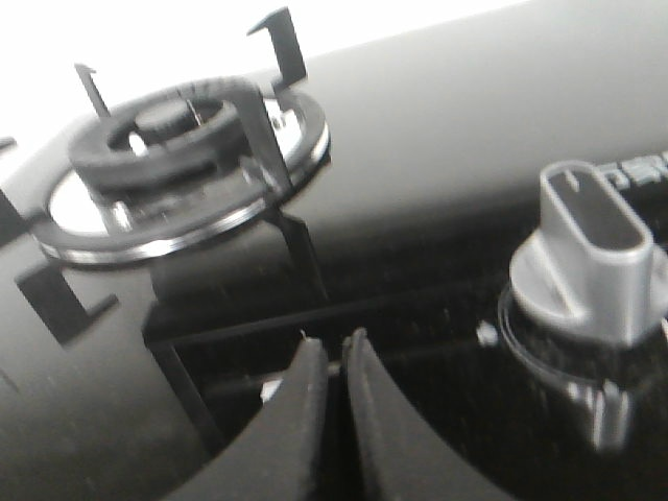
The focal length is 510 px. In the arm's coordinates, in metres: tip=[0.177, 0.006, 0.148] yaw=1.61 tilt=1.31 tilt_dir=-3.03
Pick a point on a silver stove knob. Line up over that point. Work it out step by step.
Silver stove knob: at (590, 262)
Spot straight below the gripper: (364, 467)
Error right in the picture ≈ 0.065 m
Error up in the picture ≈ 0.025 m
Picture right, in the arm's axes = (cos(yaw), sin(yaw)) = (cos(1.61), sin(1.61)) = (-0.039, 0.999)
Picture up, in the arm's axes = (-sin(yaw), cos(yaw)) = (-0.999, -0.039)
Move = error right × picture right + error up × picture up = 0.065 × (-0.039, 0.999) + 0.025 × (-0.999, -0.039) = (-0.028, 0.064) m
Target = tip + move = (0.177, 0.006) + (-0.028, 0.064) = (0.149, 0.070) m
Length of the move = √((-0.028)² + 0.064²) = 0.070 m
Already lined up (within 0.02 m)? 0.070 ≥ 0.02, so no
